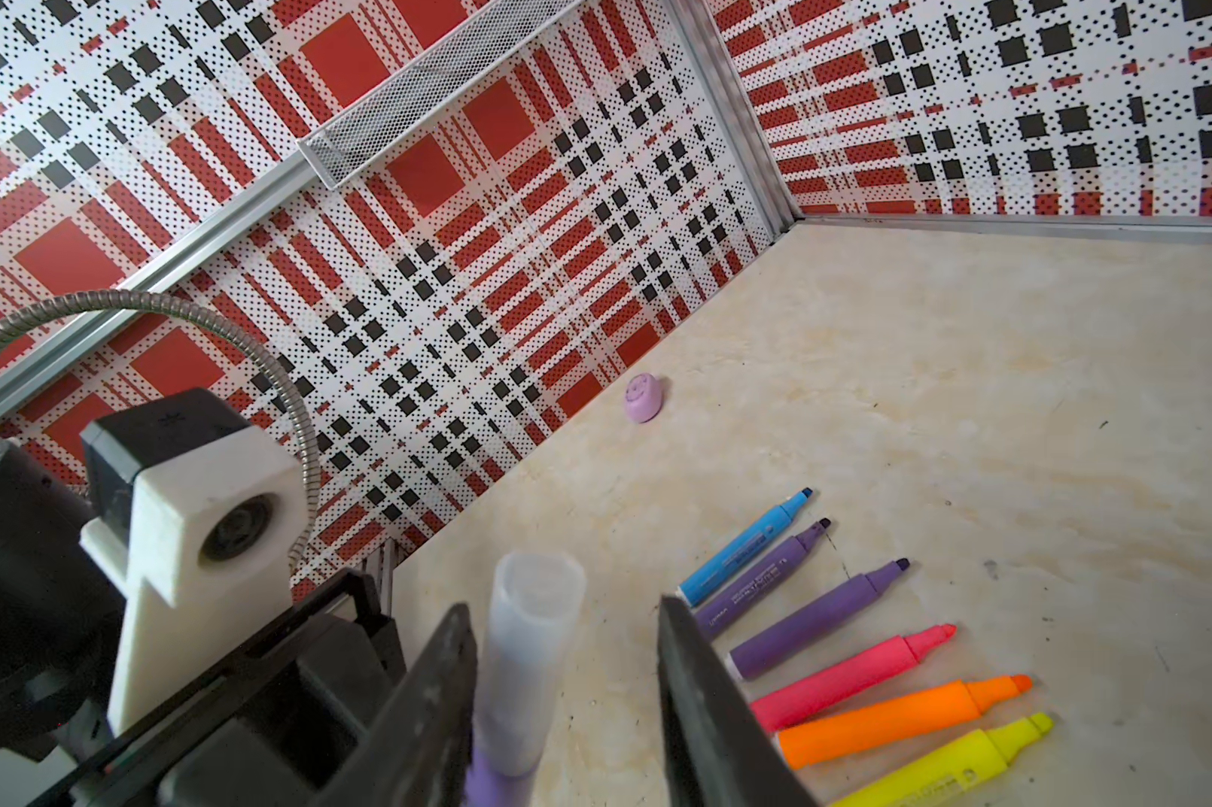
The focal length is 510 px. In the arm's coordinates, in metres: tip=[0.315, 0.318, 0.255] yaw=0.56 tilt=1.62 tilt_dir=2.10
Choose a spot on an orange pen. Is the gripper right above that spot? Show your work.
Orange pen: at (835, 736)
Where the gripper would land: below the image
Gap right in the image ≈ 0.018 m
Gap up in the image ≈ 0.098 m
Image right, in the arm's axes = (cos(yaw), sin(yaw)) = (cos(0.56), sin(0.56)) = (0.847, 0.531)
Image up, in the arm's axes = (-sin(yaw), cos(yaw)) = (-0.531, 0.847)
Move = gap right × image right + gap up × image up = 0.018 × (0.847, 0.531) + 0.098 × (-0.531, 0.847) = (-0.037, 0.093) m
Target = tip + move = (0.315, 0.318) + (-0.037, 0.093) = (0.278, 0.411) m
Length of the move = √((-0.037)² + 0.093²) = 0.100 m
Lined up (within 0.02 m)? 0.100 ≥ 0.02, so no
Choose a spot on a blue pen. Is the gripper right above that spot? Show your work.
Blue pen: at (765, 529)
Where the gripper would land: below the image
Gap right in the image ≈ 0.029 m
Gap up in the image ≈ 0.224 m
Image right, in the arm's axes = (cos(yaw), sin(yaw)) = (cos(0.56), sin(0.56)) = (0.847, 0.531)
Image up, in the arm's axes = (-sin(yaw), cos(yaw)) = (-0.531, 0.847)
Move = gap right × image right + gap up × image up = 0.029 × (0.847, 0.531) + 0.224 × (-0.531, 0.847) = (-0.094, 0.205) m
Target = tip + move = (0.315, 0.318) + (-0.094, 0.205) = (0.221, 0.523) m
Length of the move = √((-0.094)² + 0.205²) = 0.226 m
Lined up (within 0.02 m)? 0.226 ≥ 0.02, so no
